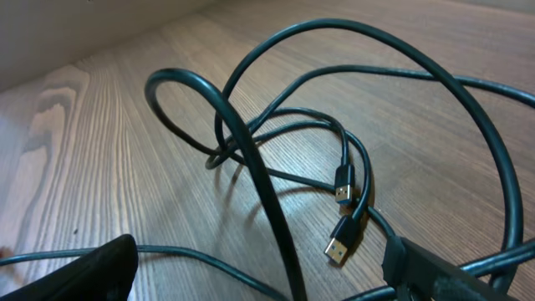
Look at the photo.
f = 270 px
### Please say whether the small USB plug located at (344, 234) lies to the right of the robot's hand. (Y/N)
Y

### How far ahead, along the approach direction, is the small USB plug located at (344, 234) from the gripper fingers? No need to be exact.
3 inches

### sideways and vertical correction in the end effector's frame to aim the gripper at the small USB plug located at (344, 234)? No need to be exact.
right by 2 inches, then down by 2 inches

